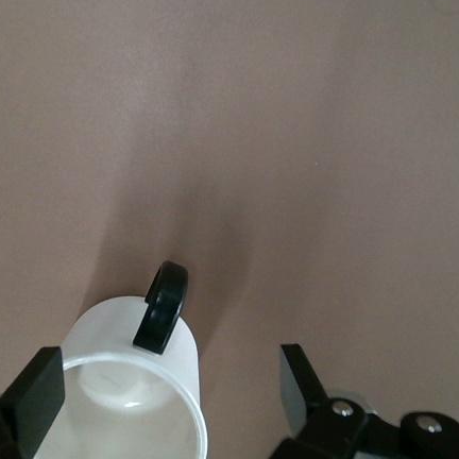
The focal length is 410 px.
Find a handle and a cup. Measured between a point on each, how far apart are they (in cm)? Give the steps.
Handle: at (167, 293), depth ≈ 20.8 cm
Cup: at (129, 352), depth ≈ 20.4 cm
Difference in the image plane ≈ 3.4 cm
Depth difference = 20.8 − 20.4 = 0.4 cm
Distance = √(difference in the image plane² + depth difference²) = √(3.4² + 0.4²) = 3.4 cm
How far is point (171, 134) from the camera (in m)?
0.257
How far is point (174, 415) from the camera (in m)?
0.270
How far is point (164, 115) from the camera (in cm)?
25.4
